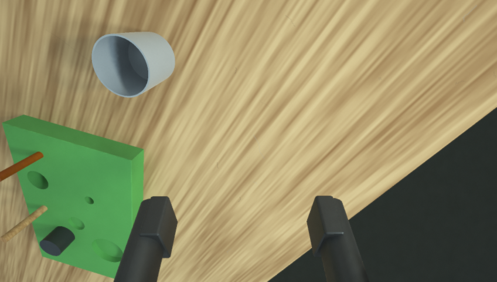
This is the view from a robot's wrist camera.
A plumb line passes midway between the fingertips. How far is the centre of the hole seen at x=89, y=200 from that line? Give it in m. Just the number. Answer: 0.19
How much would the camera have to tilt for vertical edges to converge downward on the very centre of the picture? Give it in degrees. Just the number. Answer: 29
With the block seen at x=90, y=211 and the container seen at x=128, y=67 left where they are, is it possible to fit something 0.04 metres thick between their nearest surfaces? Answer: Yes.
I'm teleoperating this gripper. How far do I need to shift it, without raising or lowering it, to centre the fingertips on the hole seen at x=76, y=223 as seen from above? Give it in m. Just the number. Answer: 0.23
